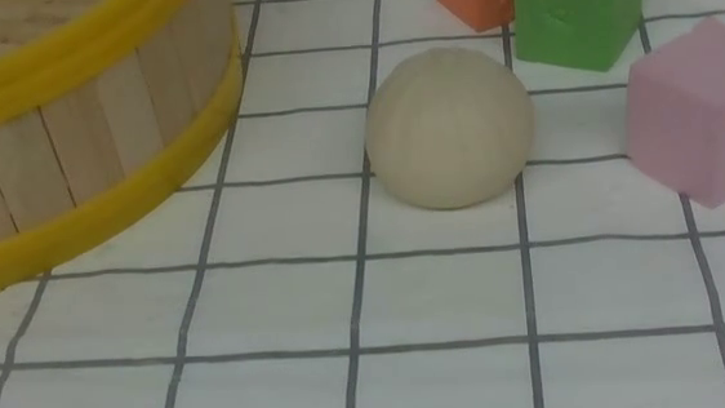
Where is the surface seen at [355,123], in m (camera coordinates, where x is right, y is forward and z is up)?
(-0.002, 0.398, 0.027)

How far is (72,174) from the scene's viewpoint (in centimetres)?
34.9

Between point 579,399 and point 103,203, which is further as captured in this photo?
point 103,203

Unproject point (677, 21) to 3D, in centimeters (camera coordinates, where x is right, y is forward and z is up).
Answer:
(11.1, 42.2, 6.4)

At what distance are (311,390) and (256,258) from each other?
0.06 metres

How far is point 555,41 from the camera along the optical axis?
40.4cm

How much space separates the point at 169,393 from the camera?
0.31 metres

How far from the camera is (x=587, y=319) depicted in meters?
0.31

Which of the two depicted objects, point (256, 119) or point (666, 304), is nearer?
point (666, 304)

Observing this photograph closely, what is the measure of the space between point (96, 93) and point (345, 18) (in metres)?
0.14

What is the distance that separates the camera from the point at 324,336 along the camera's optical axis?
0.32 metres

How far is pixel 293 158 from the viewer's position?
38.7 cm

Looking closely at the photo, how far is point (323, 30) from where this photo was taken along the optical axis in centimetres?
45.0

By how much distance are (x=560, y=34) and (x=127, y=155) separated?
0.15 m

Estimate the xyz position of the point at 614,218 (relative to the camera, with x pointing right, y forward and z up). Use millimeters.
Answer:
(73, 340, -4)

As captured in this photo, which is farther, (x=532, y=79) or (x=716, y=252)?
(x=532, y=79)

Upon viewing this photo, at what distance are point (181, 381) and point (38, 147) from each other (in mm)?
81

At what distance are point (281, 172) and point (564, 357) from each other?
0.12 metres

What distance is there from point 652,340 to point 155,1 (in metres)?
0.17

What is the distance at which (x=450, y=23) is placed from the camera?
441 mm

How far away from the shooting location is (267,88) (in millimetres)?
423
